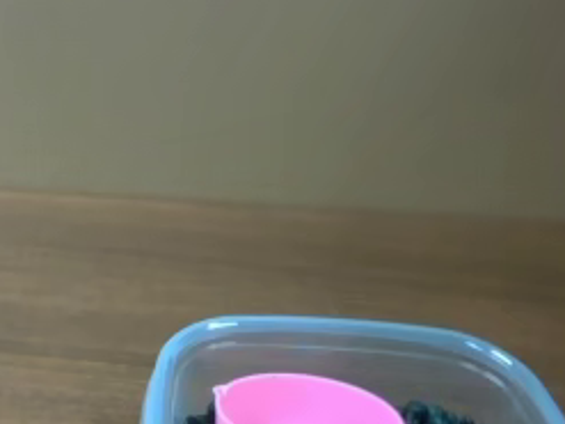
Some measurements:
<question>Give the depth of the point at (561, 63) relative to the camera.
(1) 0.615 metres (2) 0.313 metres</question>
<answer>1</answer>
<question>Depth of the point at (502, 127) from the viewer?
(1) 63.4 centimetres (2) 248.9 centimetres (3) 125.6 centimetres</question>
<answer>1</answer>
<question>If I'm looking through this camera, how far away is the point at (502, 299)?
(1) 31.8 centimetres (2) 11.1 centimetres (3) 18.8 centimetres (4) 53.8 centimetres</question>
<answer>4</answer>
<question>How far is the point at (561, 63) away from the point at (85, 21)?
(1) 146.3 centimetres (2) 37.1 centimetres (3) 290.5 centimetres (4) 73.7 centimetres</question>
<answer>2</answer>
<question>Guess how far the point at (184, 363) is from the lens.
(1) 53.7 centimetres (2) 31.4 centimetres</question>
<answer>2</answer>
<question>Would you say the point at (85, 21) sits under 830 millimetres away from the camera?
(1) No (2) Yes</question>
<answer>2</answer>
